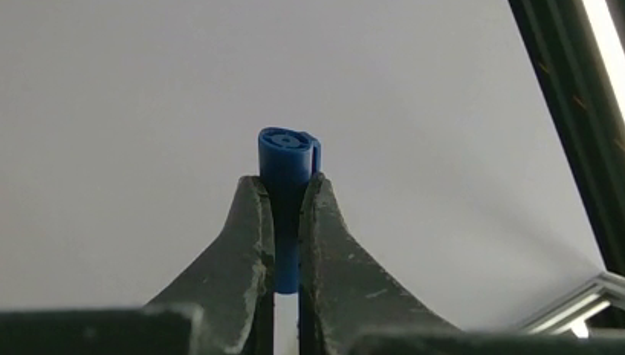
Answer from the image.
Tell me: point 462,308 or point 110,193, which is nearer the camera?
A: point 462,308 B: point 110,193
B
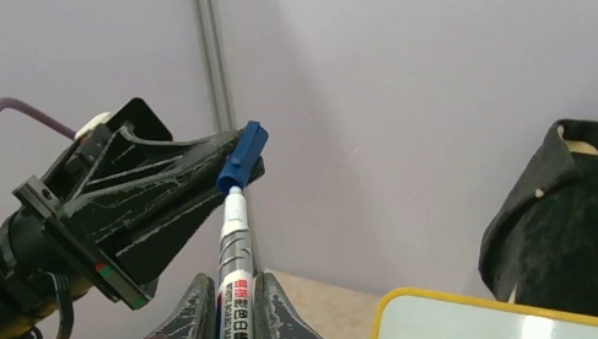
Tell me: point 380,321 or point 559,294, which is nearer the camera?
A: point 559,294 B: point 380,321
B
